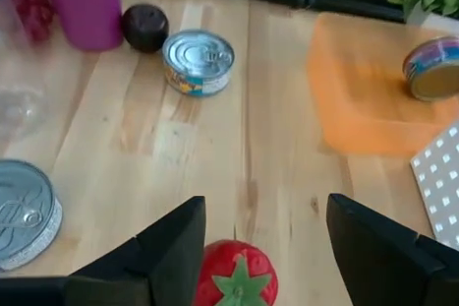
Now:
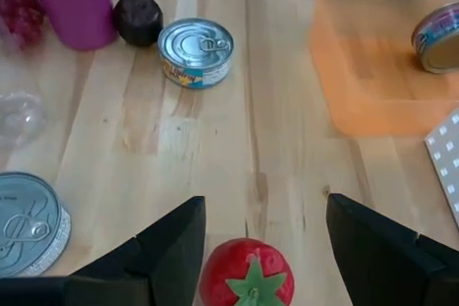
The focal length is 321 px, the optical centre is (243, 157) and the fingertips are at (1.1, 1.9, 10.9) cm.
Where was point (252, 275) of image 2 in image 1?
[237, 274]
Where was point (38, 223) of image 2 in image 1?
[31, 211]
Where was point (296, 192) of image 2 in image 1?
[285, 201]
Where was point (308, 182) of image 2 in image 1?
[296, 193]
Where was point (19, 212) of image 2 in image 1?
[13, 198]
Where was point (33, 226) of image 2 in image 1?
[26, 214]
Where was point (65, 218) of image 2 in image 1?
[57, 209]
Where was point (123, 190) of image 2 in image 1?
[117, 187]
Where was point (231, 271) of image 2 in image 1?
[218, 268]
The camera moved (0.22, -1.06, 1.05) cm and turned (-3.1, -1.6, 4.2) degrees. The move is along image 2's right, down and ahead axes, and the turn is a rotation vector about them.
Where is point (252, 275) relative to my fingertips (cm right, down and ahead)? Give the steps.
Match in image 1: (237, 274)
Lens distortion: small
Corrected for the turn = (237, 274) rotated by (3.1, 1.6, -4.2) degrees = (254, 255)
Shift in y = 255 − 275 = -20 px
Pixels from centre = 255 − 157 = 98 px
Depth = (focal length × move down − pixels from centre × move ahead) ÷ shift = (321 × (-1.06) − 98 × 1.05) ÷ (-20) = (-340.26 − 102.9) ÷ (-20) = -443.16 ÷ (-20) = 22.2 cm
Right of the camera = (x − centre x) × depth ÷ focal length = (252 − 243) × 22.2 ÷ 321 = 0.6 cm
Down from the camera = (y − centre y) × depth ÷ focal length = (275 − 157) × 22.2 ÷ 321 = 8.2 cm
Offset = (right, down, depth) − fingertips = (0.6, 8.2, 22.2) − (1.1, 1.9, 10.9) = (-0.5, 6.3, 11.3) cm
Between the fingers? no
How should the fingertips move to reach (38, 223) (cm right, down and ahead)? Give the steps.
Match in image 1: (31, 211)
Lens distortion: small
Corrected for the turn = (31, 211) rotated by (3.1, 1.6, -4.2) degrees = (49, 207)
Shift in y = 207 − 223 = -16 px
Pixels from centre = 207 − 157 = 50 px
Depth = (focal length × move down − pixels from centre × move ahead) ÷ shift = (321 × (-1.06) − 50 × 1.05) ÷ (-16) = (-340.26 − 52.5) ÷ (-16) = -392.76 ÷ (-16) = 24.5 cm
Right of the camera ≈ -15.8 cm
Down from the camera ≈ 5.2 cm
Offset = (right, down, depth) − fingertips = (-15.8, 5.2, 24.5) − (1.1, 1.9, 10.9) = (-16.9, 3.3, 13.6) cm
Between the fingers? no
